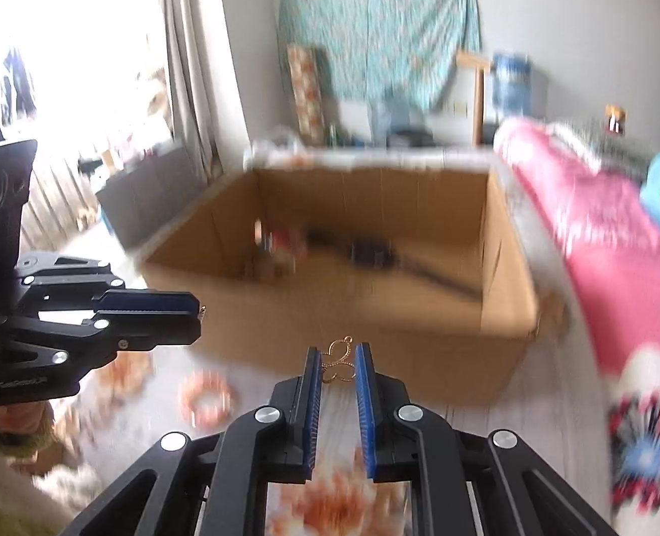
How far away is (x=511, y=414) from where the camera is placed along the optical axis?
0.198 meters

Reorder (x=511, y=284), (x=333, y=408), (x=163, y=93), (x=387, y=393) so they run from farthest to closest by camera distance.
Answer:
(x=163, y=93) > (x=333, y=408) > (x=511, y=284) > (x=387, y=393)

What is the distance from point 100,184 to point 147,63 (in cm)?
108.7

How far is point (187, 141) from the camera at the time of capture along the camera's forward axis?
1.701 metres

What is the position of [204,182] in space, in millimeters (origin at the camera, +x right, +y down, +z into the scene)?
(-825, -570, 1881)

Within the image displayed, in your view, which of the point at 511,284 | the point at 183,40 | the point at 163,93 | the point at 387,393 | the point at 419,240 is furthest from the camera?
the point at 163,93

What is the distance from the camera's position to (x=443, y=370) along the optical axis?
0.603ft

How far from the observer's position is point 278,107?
6.569 ft

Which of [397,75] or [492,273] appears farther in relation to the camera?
[397,75]

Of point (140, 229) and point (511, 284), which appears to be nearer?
point (511, 284)

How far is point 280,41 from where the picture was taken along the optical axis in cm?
178.6

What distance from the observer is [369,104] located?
1.891 metres

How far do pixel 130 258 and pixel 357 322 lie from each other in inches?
63.35

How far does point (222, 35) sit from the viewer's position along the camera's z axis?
4.411 feet

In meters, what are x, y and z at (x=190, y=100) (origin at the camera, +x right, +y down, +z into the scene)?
(-0.872, -1.058, 1.601)

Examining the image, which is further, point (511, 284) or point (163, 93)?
point (163, 93)

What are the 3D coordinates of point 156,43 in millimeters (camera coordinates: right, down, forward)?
(-1192, -1559, 1462)

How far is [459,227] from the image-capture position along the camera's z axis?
0.351 m

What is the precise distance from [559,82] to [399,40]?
1.099 meters

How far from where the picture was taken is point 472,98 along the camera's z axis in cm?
167.3

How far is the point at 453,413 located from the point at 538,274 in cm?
20.4

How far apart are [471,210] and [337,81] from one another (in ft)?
6.540

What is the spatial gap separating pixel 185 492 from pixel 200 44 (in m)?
2.094
